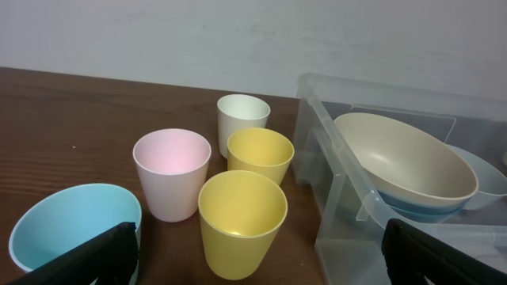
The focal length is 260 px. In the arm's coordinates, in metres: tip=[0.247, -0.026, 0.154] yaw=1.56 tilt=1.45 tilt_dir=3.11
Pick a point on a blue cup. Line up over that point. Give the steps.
Blue cup: at (85, 209)
Spot straight below the gripper: below the image
Offset right in the image ≈ -0.122 m
Offset up in the image ≈ 0.084 m
Image right, in the arm's axes = (cos(yaw), sin(yaw)) = (cos(1.56), sin(1.56)) = (0.011, 1.000)
Image up, in the arm's axes = (-sin(yaw), cos(yaw)) = (-1.000, 0.011)
Move = offset right · image right + offset up · image up = -0.122 · (0.011, 1.000) + 0.084 · (-1.000, 0.011) = (-0.085, -0.121) m
Target = tip + move = (0.247, -0.026) + (-0.085, -0.121) = (0.162, -0.147) m
Distance to move = √((-0.085)² + (-0.121)²) = 0.148 m
Lined up to begin with (within 0.02 m)? 0.148 ≥ 0.02, so no
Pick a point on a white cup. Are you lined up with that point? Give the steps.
White cup: at (243, 110)
Spot straight below the gripper: below the image
Offset right in the image ≈ 0.000 m
Offset up in the image ≈ 0.292 m
Image right, in the arm's axes = (cos(yaw), sin(yaw)) = (cos(1.56), sin(1.56)) = (0.011, 1.000)
Image up, in the arm's axes = (-sin(yaw), cos(yaw)) = (-1.000, 0.011)
Move = offset right · image right + offset up · image up = 0.000 · (0.011, 1.000) + 0.292 · (-1.000, 0.011) = (-0.292, 0.003) m
Target = tip + move = (0.247, -0.026) + (-0.292, 0.003) = (-0.045, -0.023) m
Distance to move = √((-0.292)² + 0.003²) = 0.292 m
Lined up (within 0.02 m)? 0.292 ≥ 0.02, so no
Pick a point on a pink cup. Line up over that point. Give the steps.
Pink cup: at (171, 153)
Spot straight below the gripper: below the image
Offset right in the image ≈ -0.077 m
Offset up in the image ≈ 0.179 m
Image right, in the arm's axes = (cos(yaw), sin(yaw)) = (cos(1.56), sin(1.56)) = (0.011, 1.000)
Image up, in the arm's axes = (-sin(yaw), cos(yaw)) = (-1.000, 0.011)
Move = offset right · image right + offset up · image up = -0.077 · (0.011, 1.000) + 0.179 · (-1.000, 0.011) = (-0.180, -0.075) m
Target = tip + move = (0.247, -0.026) + (-0.180, -0.075) = (0.067, -0.101) m
Distance to move = √((-0.180)² + (-0.075)²) = 0.195 m
Lined up to begin with (within 0.02 m)? 0.195 ≥ 0.02, so no
